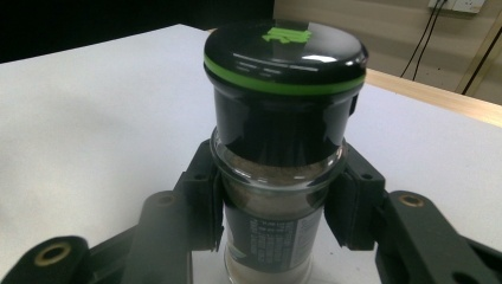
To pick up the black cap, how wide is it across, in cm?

2.9

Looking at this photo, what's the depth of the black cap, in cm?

4.6

